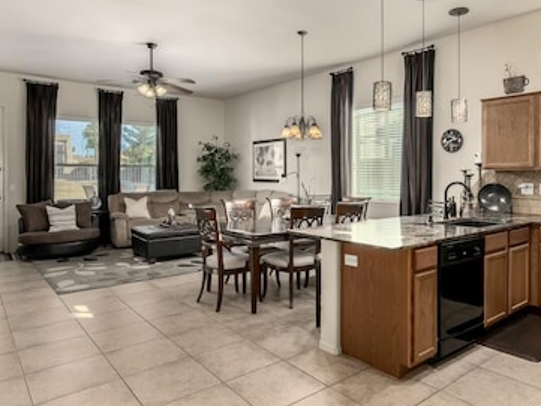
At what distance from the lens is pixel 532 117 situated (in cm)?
390

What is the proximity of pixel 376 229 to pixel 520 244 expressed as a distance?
140cm

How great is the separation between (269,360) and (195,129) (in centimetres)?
726

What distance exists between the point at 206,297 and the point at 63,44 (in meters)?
3.96

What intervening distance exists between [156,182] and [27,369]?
20.3 ft

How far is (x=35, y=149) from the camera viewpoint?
7744 mm

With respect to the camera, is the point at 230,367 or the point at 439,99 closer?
the point at 230,367

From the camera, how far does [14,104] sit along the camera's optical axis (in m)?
7.74

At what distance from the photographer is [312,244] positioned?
4.68 metres

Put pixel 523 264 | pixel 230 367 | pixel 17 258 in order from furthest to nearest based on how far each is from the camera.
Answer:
pixel 17 258, pixel 523 264, pixel 230 367

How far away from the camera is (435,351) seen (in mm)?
2901

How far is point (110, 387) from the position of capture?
2.87 m

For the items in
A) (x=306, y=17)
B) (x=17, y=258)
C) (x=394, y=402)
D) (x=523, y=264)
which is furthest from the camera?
(x=17, y=258)

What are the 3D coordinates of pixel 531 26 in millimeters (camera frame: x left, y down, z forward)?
(-2815, -1906, 4198)

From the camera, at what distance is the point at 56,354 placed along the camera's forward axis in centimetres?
342

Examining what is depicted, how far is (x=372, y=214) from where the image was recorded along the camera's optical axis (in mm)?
6296

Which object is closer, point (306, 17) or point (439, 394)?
point (439, 394)

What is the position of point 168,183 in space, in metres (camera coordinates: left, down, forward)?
(2.10, -0.43, 9.17)

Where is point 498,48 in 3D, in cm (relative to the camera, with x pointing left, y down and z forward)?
(-260, -176, 449)

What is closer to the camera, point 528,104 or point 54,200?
point 528,104

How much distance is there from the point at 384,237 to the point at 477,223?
1.31 m

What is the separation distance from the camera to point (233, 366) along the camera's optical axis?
10.1 feet

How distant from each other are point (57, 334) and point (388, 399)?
9.16 feet
